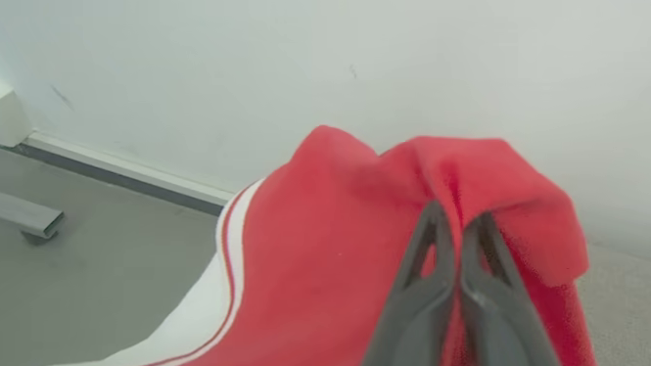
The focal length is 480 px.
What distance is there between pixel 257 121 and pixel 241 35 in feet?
0.380

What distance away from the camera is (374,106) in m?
0.558

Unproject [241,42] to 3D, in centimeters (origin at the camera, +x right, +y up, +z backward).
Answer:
(-9.2, 15.9, -57.6)

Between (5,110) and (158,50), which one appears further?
(5,110)

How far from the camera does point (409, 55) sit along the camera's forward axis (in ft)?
1.632

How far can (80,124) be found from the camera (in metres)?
0.797

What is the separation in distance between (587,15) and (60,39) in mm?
642

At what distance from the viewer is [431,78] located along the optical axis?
50.4 centimetres

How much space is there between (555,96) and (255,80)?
351 millimetres

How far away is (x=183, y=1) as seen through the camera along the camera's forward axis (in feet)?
1.880

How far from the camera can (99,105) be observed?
75.0 centimetres

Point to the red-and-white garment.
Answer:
(280, 338)

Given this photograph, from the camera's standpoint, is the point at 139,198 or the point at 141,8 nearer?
the point at 141,8

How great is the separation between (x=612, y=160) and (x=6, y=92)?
2.801ft

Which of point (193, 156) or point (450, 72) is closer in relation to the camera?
point (450, 72)

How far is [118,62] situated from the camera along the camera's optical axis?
26.60 inches

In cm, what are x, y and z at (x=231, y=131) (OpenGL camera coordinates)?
(-12.1, 6.8, -67.9)

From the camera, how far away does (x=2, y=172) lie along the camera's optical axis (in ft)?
3.099
